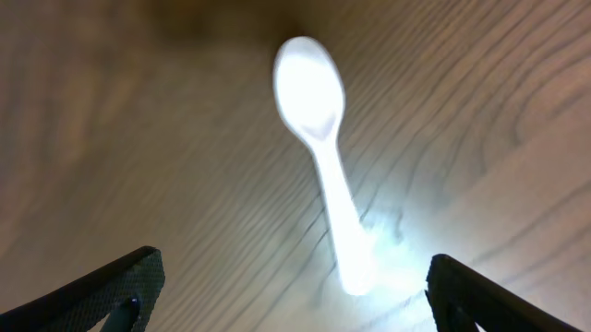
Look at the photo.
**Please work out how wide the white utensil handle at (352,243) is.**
1.8cm

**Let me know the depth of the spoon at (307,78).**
15.6cm

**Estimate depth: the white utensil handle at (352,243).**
19.0cm

